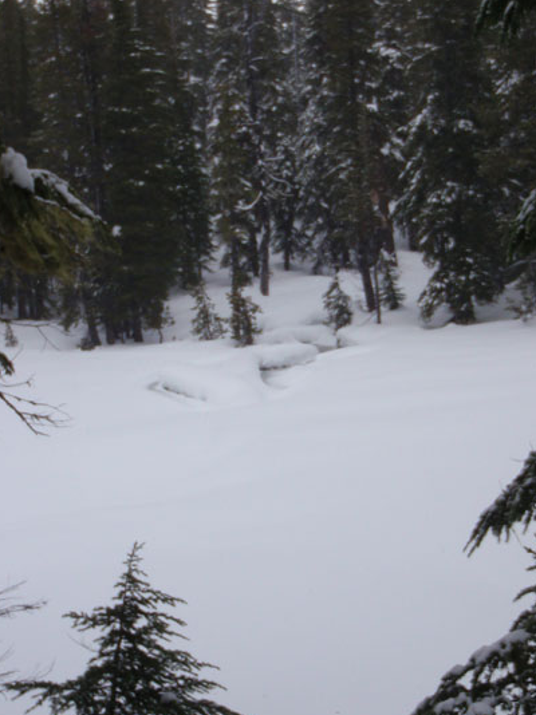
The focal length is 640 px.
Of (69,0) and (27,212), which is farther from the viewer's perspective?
(69,0)

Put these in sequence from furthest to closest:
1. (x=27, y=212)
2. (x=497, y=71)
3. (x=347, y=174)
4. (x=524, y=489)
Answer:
(x=347, y=174) > (x=497, y=71) > (x=524, y=489) > (x=27, y=212)

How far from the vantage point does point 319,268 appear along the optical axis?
34455 millimetres

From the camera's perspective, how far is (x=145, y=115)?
25297 millimetres

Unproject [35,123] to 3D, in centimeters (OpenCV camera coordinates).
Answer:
(-1099, -1113, 3054)

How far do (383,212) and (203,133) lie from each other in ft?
47.6

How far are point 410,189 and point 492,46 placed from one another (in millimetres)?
5701

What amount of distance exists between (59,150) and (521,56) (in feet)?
58.0

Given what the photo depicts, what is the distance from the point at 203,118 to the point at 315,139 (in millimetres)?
12322

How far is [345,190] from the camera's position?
81.9ft

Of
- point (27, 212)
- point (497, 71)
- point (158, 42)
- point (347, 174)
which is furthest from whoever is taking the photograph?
point (158, 42)

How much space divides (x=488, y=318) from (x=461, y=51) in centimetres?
943

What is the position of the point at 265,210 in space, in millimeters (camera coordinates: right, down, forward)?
(-68, -6760, 29115)

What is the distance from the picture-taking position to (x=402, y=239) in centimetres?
3898

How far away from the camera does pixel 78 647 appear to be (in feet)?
28.9

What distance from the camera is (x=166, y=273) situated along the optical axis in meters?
25.9

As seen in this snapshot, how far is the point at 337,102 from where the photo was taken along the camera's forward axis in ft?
82.7

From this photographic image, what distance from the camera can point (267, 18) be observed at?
2989cm

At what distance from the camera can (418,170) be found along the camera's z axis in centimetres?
2288

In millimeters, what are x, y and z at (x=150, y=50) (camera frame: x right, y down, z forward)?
(-4663, -12316, 25409)

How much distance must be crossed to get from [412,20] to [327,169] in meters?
7.08

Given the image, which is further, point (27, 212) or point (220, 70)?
point (220, 70)

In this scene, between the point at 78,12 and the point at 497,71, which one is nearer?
the point at 497,71
